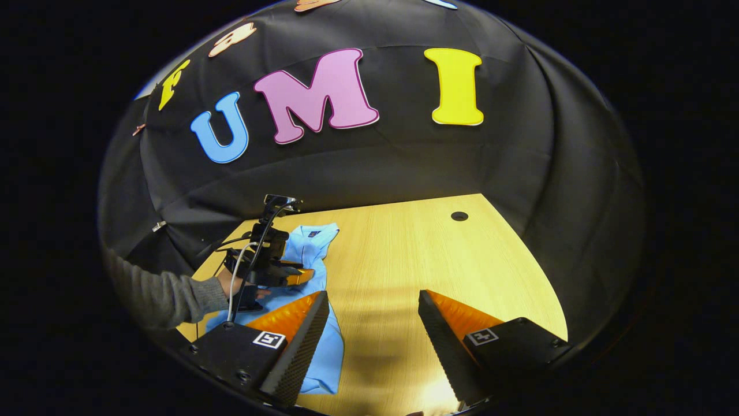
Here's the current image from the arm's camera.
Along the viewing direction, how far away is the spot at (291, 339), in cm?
I'd estimate 7 centimetres.
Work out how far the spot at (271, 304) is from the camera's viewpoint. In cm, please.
34 centimetres.
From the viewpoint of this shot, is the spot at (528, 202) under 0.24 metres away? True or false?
False
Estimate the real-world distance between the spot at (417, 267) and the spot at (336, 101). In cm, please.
I'd say 53 centimetres.
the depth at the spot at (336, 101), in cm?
Maybe 42 centimetres.
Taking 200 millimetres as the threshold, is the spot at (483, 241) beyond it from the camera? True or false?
True
